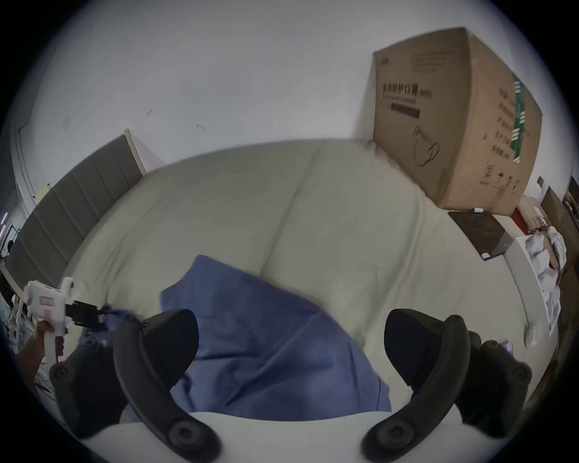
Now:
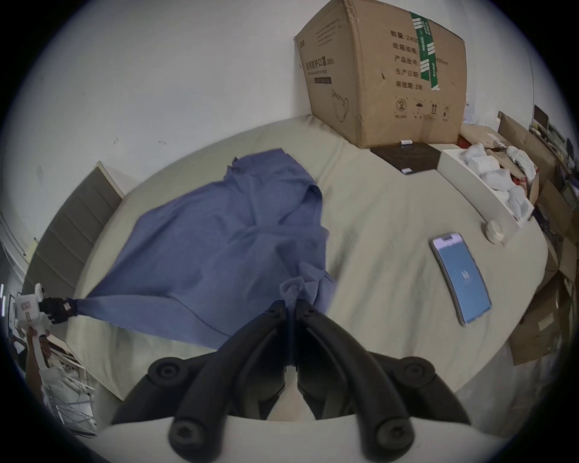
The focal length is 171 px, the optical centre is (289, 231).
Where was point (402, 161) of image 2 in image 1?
[478, 239]
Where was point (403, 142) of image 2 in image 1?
[475, 210]
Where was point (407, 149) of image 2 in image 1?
[479, 220]
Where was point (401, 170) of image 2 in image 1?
[481, 254]
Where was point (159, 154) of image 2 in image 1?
[193, 141]
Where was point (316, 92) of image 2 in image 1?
[389, 120]
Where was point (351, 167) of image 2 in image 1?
[436, 238]
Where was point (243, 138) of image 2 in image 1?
[295, 149]
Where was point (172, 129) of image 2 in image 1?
[213, 116]
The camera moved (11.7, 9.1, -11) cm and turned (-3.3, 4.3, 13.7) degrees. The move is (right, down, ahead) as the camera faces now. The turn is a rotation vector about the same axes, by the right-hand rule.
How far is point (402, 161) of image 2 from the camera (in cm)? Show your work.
In image 1: (478, 239)
Lens distortion: too large to triangulate
Depth by eye ~ 37.9 cm
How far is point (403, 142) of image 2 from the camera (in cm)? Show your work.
In image 1: (475, 210)
Lens distortion: too large to triangulate
Depth by eye ~ 44.4 cm
